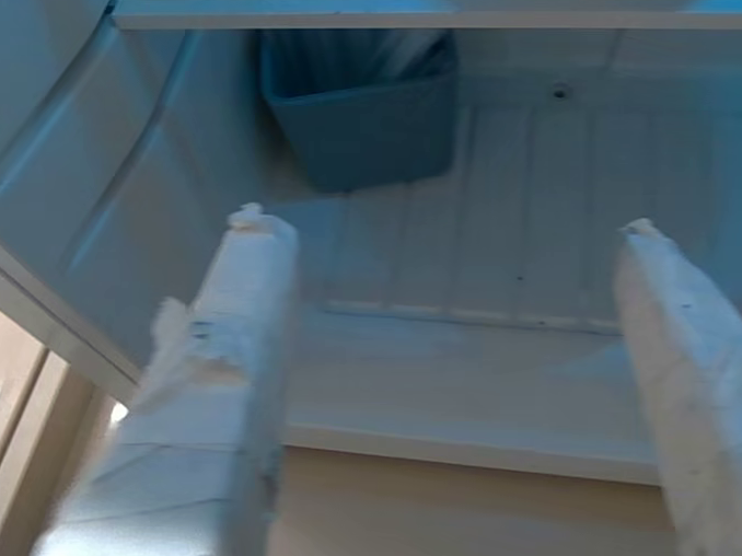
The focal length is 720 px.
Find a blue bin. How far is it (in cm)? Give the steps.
Location: (368, 132)
Edge pixels: (274, 115), (455, 113)
Size in the image = √((455 − 274)² + (115 − 113)²) = 181 px
Physical size ≈ 8.1 cm
Distance = focal length × physical size / size in the image = 720 × 8.1 / 181 = 32.2 cm
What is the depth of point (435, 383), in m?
0.314
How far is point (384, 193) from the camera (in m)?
0.368
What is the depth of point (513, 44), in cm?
37.9
